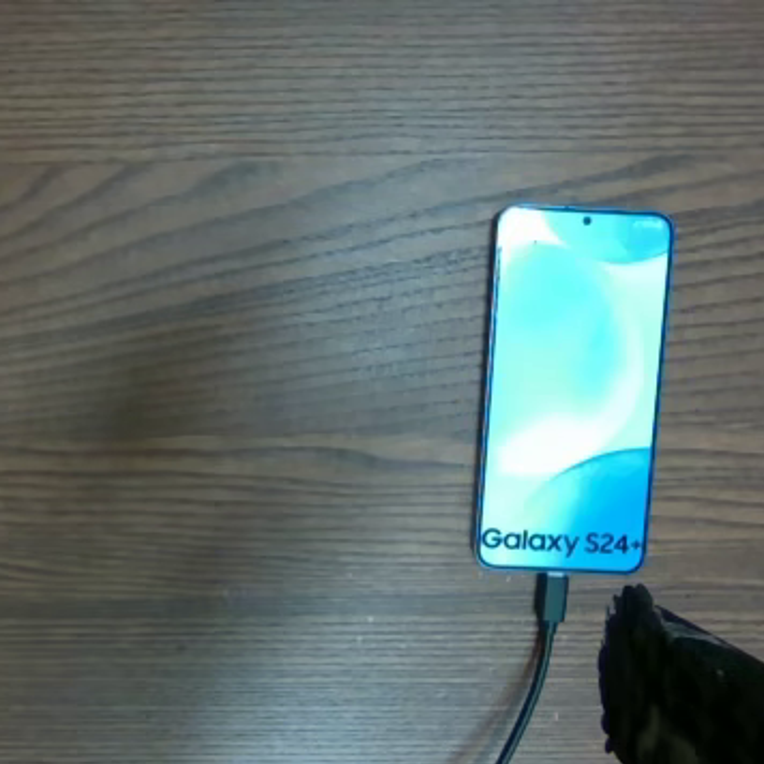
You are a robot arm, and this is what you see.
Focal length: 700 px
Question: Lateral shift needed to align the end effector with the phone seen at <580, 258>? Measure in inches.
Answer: 4.9 in to the right

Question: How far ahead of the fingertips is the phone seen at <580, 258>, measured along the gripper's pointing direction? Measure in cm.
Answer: ~21.9 cm

